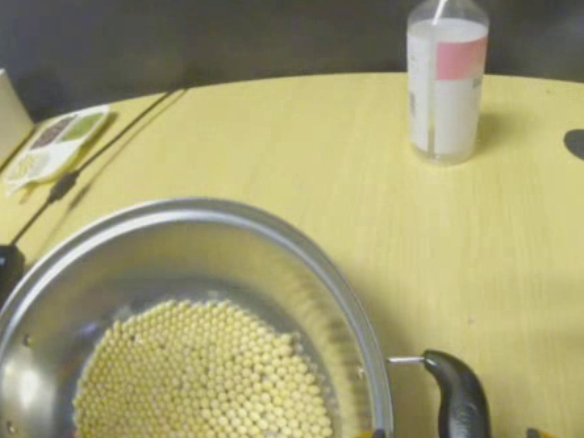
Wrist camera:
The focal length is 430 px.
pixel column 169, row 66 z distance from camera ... 0.549 m
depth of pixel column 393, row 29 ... 0.443 m
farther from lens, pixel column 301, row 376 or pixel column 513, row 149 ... pixel column 513, row 149
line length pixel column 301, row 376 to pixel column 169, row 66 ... 0.500 m
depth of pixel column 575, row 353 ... 0.203 m
